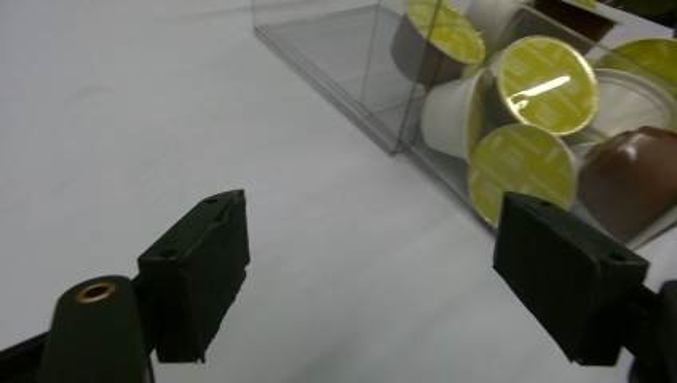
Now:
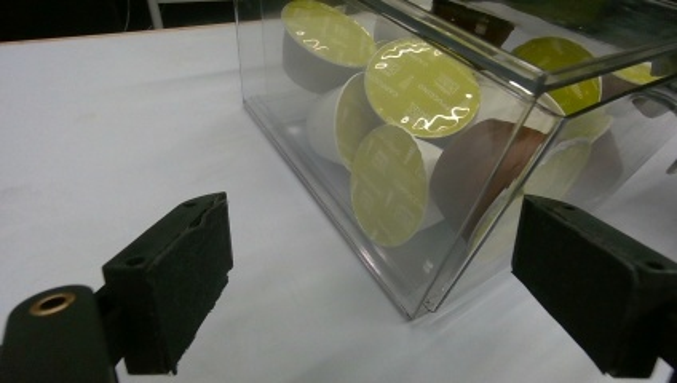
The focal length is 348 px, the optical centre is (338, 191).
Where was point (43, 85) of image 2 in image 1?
[86, 19]
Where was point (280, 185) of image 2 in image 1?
[292, 85]
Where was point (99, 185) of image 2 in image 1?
[156, 86]
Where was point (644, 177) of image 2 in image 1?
hidden
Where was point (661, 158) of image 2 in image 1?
hidden
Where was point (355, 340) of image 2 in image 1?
[357, 169]
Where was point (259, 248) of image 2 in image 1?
[284, 121]
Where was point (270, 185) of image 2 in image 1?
[285, 85]
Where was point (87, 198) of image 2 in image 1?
[149, 94]
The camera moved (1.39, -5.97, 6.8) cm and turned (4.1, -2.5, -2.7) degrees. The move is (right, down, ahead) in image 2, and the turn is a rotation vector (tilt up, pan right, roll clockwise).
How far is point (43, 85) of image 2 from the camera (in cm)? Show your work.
Match in image 1: (86, 19)
Lens distortion: small
Without the rotation = (86, 19) rotated by (-4.1, 2.5, 2.7) degrees = (123, 43)
Parallax in x = 123 − 43 = 80 px
Pixels from centre = 123 − 338 = -215 px
Depth = (focal length × move right − pixels from centre × move ahead) / parallax = (348 × 1.39 − (-215) × 6.8) / 80 = (483.72 − (-1462)) / 80 = 1945.72 / 80 = 24.3 cm
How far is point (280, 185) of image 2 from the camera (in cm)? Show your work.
Match in image 1: (292, 85)
Lens distortion: small
Without the rotation = (292, 85) rotated by (-4.1, 2.5, 2.7) degrees = (312, 110)
Parallax in y = 110 − 185 = -75 px
Pixels from centre = 110 − 191 = -81 px
Depth = (focal length × move down − pixels from centre × move ahead) / parallax = (348 × (-5.97) − (-81) × 6.8) / (-75) = (-2077.56 − (-550.8)) / (-75) = -1526.76 / (-75) = 20.4 cm
